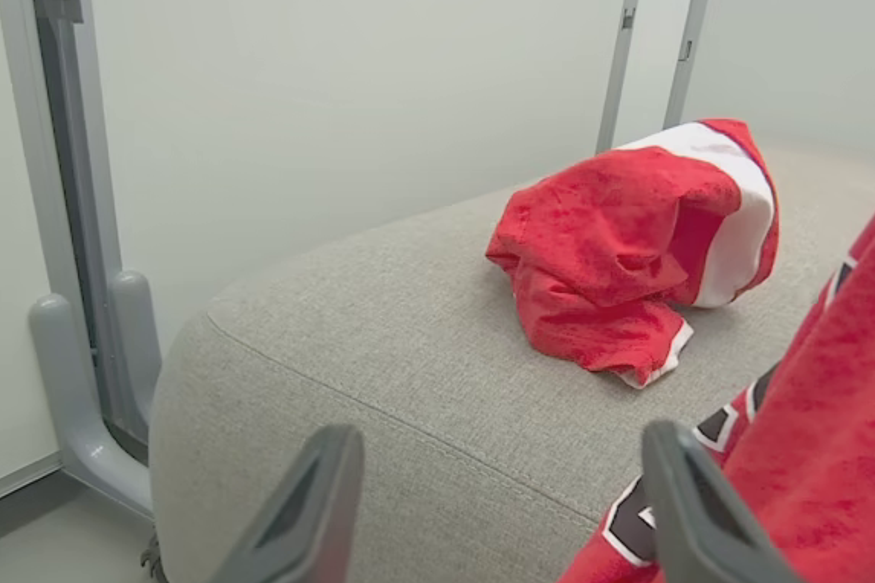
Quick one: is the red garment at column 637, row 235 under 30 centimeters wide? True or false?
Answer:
True.
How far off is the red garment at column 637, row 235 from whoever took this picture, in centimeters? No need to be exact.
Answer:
About 38 centimeters.
